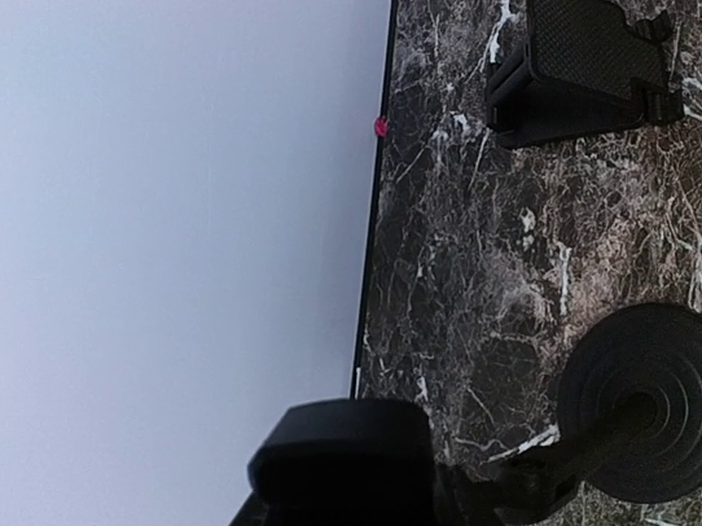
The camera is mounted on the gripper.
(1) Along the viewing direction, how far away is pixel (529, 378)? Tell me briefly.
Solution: It's 10.7 inches away.
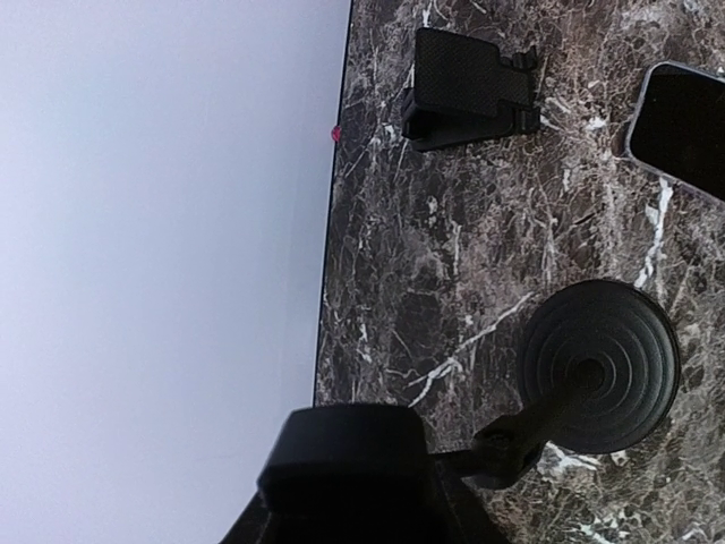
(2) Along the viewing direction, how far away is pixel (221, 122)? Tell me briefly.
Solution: It's 16.5 inches away.
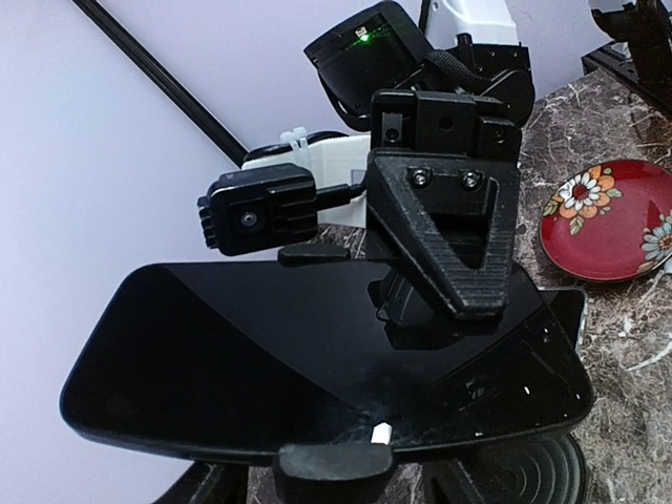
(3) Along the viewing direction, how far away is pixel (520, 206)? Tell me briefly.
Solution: It's 15.2 inches away.
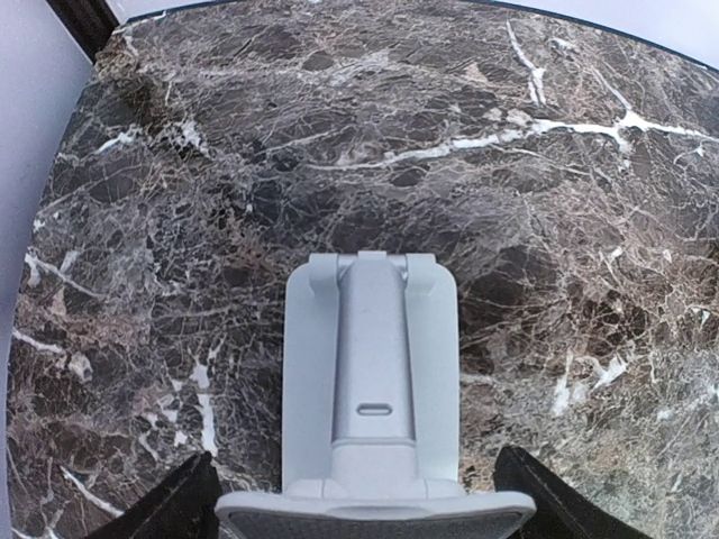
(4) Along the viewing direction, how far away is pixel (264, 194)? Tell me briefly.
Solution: It's 6.7 inches away.
